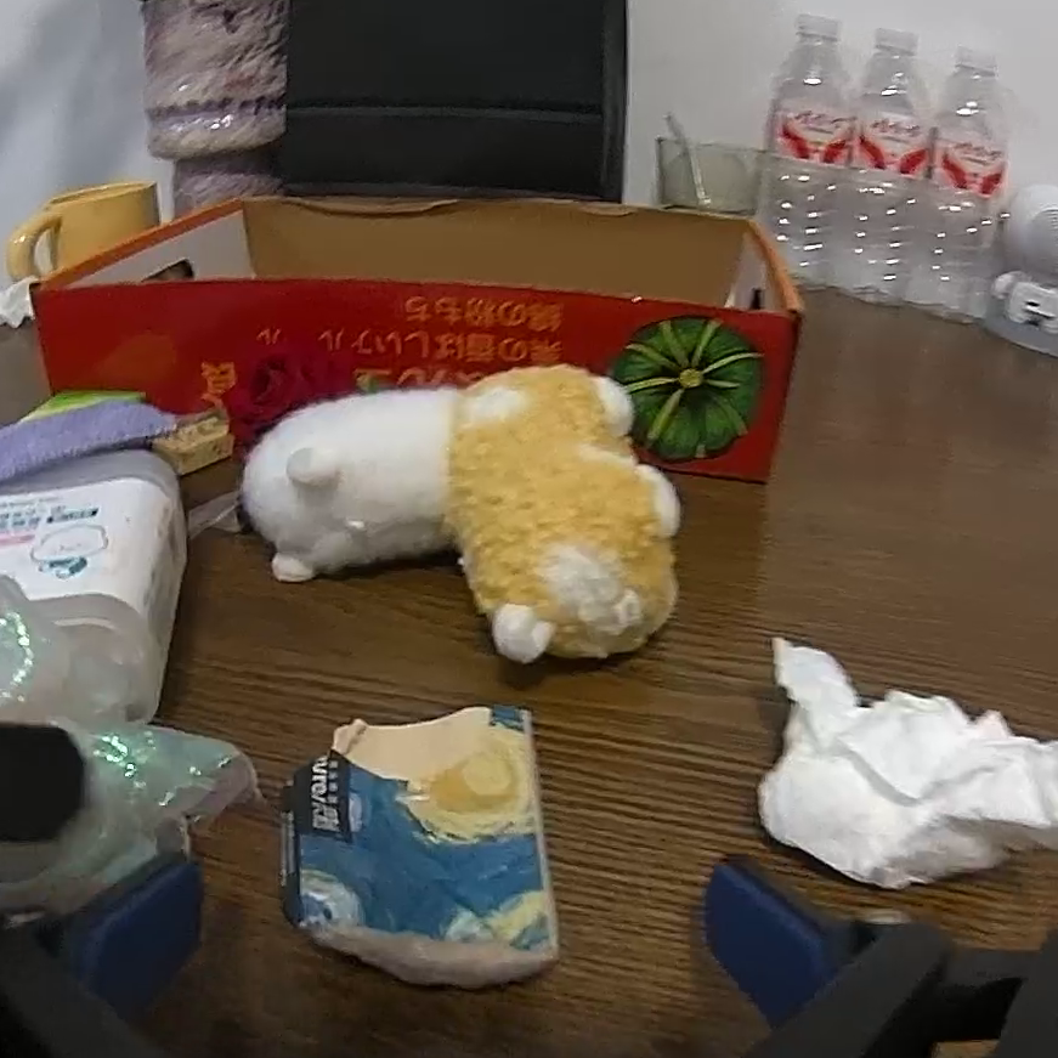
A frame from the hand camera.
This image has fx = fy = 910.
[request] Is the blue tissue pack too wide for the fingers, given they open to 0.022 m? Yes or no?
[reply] yes
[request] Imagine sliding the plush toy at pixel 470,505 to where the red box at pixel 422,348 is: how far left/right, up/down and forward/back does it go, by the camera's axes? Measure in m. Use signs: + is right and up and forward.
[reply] (-0.018, 0.077, 0.091)
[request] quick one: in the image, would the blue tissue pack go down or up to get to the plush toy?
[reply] up
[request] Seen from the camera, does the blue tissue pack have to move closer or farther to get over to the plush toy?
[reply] farther
